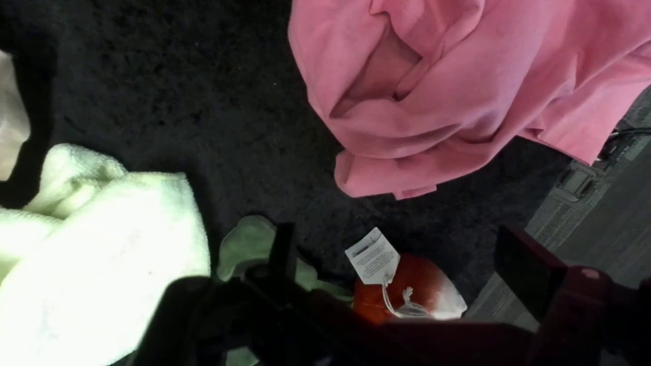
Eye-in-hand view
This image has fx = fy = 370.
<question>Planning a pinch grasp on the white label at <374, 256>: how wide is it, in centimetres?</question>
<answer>It measures about 3.3 centimetres.</answer>
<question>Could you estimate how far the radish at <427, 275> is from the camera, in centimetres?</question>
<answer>Roughly 26.4 centimetres.</answer>
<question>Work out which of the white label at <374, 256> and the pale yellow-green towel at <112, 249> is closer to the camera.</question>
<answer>The pale yellow-green towel, it seems.</answer>
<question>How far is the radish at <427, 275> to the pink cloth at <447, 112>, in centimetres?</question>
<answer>~12.6 centimetres</answer>
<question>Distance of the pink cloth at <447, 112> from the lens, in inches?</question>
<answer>7.5 inches from the camera.</answer>
